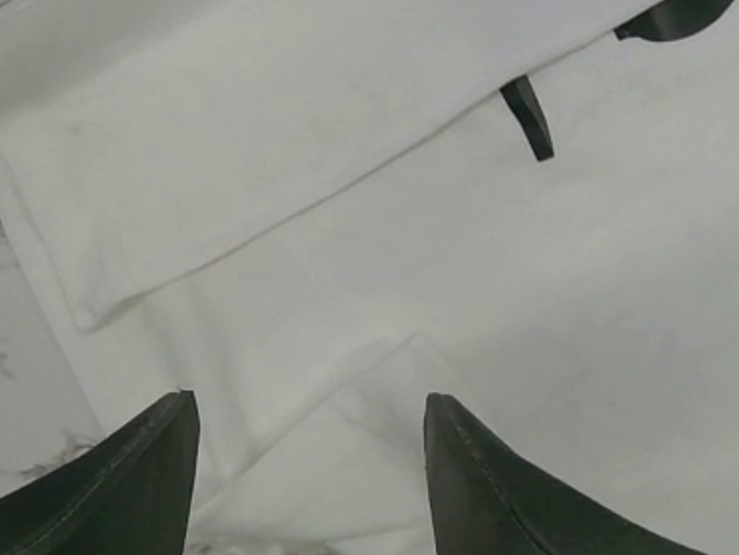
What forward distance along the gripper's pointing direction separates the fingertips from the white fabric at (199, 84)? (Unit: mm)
181 millimetres
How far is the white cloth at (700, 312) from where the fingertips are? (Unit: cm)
18.7 centimetres
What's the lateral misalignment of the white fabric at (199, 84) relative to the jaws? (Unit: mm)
left 48 millimetres
